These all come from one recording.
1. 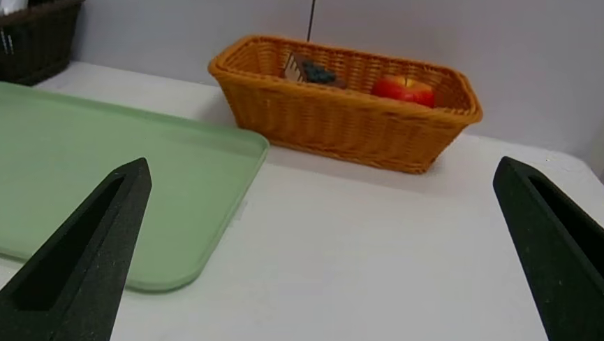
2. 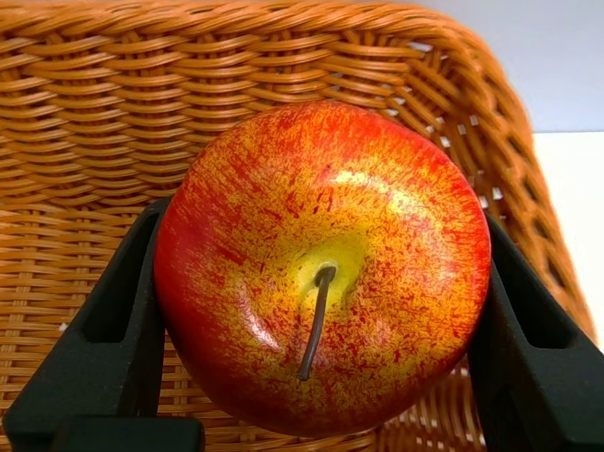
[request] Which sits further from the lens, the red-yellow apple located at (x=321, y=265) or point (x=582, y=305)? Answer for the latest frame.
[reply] point (x=582, y=305)
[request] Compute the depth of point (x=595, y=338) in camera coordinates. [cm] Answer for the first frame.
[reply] 8.5 centimeters
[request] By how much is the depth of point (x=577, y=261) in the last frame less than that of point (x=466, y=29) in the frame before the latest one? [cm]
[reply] 37.9 centimeters
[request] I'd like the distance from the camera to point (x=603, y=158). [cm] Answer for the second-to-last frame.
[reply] 66.3 centimeters
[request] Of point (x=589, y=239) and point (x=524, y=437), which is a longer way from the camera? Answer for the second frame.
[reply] point (x=589, y=239)
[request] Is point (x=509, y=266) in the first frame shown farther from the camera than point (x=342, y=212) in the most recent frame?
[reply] yes
